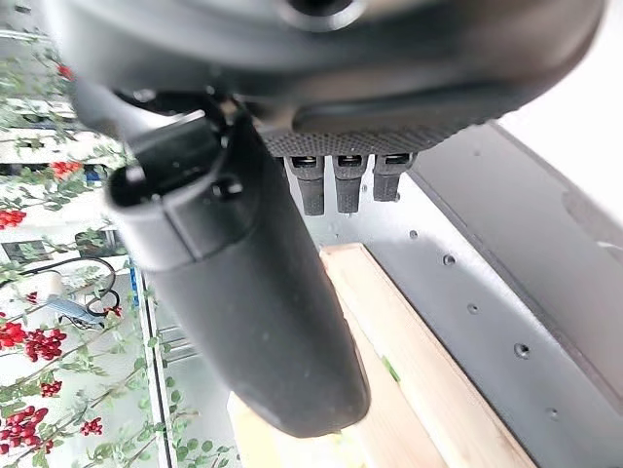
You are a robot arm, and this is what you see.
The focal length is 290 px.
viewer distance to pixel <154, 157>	5.4 cm
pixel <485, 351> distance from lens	24.7 cm
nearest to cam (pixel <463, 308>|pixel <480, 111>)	Pixel <480, 111>
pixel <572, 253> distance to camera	22.1 cm
